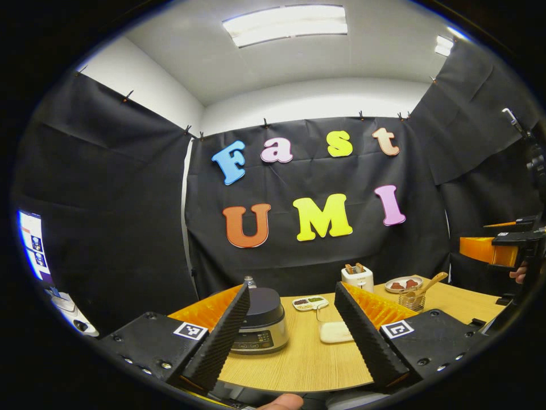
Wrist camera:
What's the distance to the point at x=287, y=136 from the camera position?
Roughly 1272 mm
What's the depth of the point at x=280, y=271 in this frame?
Roughly 1039 mm
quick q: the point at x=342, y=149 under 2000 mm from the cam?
Yes
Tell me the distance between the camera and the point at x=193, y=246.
Roughly 1149 mm
